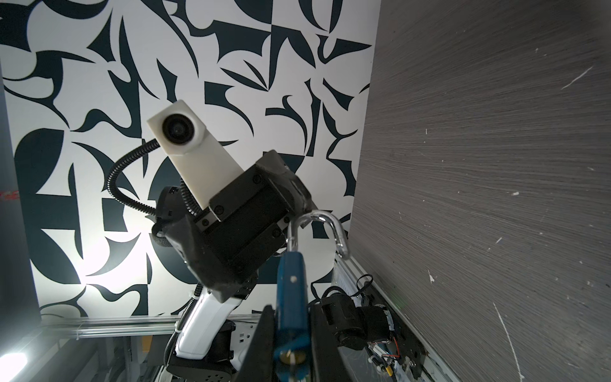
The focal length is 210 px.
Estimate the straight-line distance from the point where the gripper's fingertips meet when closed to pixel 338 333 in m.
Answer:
0.383

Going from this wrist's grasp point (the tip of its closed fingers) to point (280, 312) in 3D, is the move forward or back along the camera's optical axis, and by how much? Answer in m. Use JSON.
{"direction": "back", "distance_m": 0.017}

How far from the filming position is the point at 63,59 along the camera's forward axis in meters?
0.536

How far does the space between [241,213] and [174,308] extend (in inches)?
28.29

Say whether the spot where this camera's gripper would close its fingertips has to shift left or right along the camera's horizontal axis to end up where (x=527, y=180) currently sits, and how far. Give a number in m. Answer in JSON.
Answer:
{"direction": "right", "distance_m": 0.273}

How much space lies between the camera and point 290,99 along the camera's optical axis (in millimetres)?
650

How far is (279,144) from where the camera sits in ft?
2.202

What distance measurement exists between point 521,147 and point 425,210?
0.525 feet

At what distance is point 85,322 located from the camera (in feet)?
2.182

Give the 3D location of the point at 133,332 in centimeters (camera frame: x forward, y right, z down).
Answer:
(68.4, -50.6, 41.5)

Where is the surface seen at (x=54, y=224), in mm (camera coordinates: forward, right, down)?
(601, -667, 80)

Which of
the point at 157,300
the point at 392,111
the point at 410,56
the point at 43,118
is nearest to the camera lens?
the point at 410,56

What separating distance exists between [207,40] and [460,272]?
74.3 cm

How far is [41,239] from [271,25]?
86.2 cm

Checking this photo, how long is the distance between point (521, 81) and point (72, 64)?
2.944ft

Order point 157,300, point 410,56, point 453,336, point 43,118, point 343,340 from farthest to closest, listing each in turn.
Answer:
point 157,300
point 43,118
point 410,56
point 343,340
point 453,336

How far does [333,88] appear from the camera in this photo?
665mm

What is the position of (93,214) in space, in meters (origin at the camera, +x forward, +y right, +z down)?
(0.612, -0.567, 0.054)

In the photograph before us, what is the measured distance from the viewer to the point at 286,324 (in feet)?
0.250

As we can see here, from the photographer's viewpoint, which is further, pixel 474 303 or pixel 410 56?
pixel 410 56

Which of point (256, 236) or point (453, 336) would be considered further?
point (453, 336)

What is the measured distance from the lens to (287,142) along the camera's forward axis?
0.673 meters

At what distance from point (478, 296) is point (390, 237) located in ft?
0.657

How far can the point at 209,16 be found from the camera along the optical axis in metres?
0.573

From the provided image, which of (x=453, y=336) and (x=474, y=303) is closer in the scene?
(x=474, y=303)

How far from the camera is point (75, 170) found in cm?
58.5

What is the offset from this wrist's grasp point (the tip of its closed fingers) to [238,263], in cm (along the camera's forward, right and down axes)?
(7.9, -4.2, 0.2)
